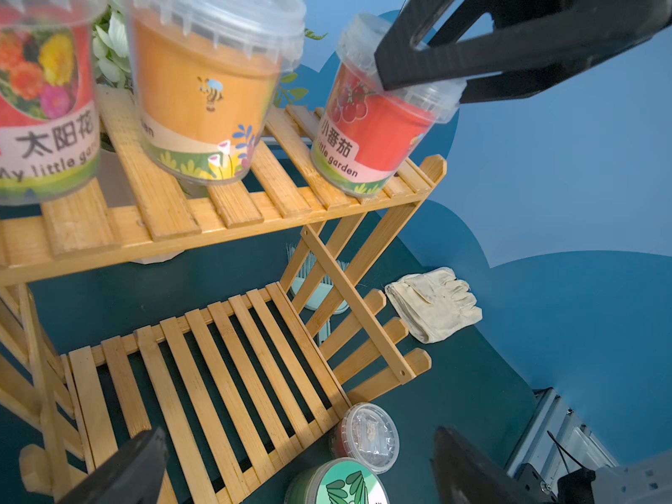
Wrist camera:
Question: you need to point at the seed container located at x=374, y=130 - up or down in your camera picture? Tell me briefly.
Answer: Up from the camera's view.

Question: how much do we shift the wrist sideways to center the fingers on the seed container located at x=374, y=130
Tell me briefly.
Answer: Best guess: 39 millimeters right.

